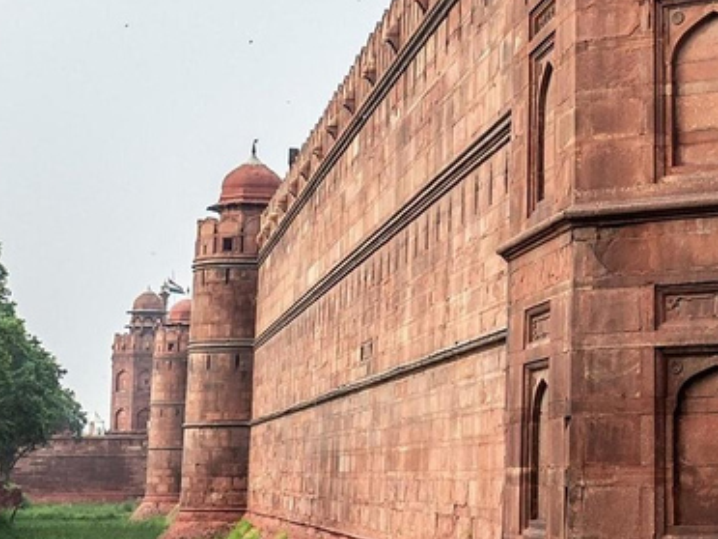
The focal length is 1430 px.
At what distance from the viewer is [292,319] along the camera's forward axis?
26.8 meters

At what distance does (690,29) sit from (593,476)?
2189 mm

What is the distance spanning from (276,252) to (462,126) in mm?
17316

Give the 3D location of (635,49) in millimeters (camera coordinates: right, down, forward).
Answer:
(1349, -1075, 7097)

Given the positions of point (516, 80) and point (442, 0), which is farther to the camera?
point (442, 0)

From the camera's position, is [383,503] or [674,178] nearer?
[674,178]

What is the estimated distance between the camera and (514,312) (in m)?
7.93

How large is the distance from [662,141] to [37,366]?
4434 centimetres

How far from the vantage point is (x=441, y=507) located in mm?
13314

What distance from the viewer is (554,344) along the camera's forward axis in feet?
23.5

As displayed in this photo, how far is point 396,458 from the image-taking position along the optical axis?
51.8 ft

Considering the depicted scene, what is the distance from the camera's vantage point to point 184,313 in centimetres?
5159

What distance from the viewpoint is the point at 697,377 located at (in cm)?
677

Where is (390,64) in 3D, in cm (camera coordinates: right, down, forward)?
(39, -253, 1776)

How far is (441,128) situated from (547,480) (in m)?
7.90

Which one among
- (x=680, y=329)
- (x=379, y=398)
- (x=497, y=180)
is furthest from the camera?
(x=379, y=398)

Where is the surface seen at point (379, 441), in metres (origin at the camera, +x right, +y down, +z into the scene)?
(0.24, 2.03, 17.03)

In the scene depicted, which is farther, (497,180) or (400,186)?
(400,186)

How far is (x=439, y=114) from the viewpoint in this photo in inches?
583

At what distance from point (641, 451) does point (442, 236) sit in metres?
7.70

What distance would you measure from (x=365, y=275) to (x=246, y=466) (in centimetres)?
1542

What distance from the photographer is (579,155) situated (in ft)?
23.2

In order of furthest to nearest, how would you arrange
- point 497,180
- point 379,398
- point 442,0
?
1. point 379,398
2. point 442,0
3. point 497,180
